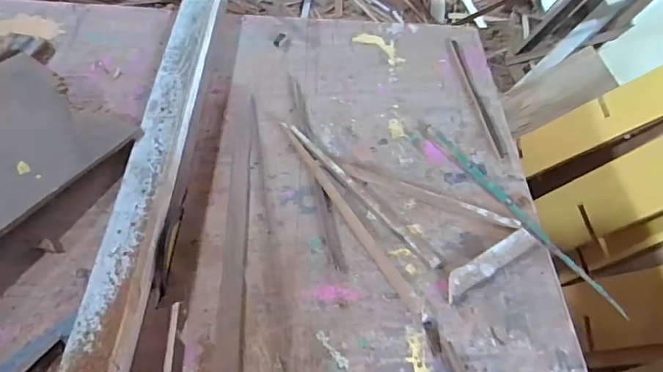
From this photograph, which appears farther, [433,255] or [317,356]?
[433,255]

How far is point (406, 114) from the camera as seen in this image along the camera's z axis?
1048mm

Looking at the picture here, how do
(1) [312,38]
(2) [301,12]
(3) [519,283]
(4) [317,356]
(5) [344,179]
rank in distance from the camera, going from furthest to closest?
(2) [301,12] → (1) [312,38] → (5) [344,179] → (3) [519,283] → (4) [317,356]

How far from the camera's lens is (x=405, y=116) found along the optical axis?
104.5 centimetres

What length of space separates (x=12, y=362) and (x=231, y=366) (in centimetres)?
31.9

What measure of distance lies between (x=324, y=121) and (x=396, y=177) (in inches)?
8.14

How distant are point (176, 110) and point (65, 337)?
483 millimetres

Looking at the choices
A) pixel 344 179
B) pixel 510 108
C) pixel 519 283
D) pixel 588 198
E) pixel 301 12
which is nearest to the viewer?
pixel 519 283

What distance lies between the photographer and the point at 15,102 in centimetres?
91.9

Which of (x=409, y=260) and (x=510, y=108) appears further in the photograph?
(x=510, y=108)

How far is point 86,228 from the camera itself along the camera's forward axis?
32.06 inches

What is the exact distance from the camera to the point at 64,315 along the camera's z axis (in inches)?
28.05

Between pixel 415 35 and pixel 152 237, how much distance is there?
82.9cm

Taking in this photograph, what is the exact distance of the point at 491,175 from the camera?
94.3cm

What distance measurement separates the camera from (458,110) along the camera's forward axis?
105.4 centimetres

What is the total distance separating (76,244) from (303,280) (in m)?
0.394

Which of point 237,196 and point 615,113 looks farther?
point 615,113

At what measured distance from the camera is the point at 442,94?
108.3cm

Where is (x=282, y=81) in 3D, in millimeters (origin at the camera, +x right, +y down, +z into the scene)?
(-112, -239, 1071)

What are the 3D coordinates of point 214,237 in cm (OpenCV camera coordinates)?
(-20.2, 8.9, 80.9)

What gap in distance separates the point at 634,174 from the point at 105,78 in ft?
4.596

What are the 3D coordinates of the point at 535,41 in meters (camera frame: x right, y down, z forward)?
(1.096, -0.777, 2.512)

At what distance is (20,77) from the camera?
37.63 inches
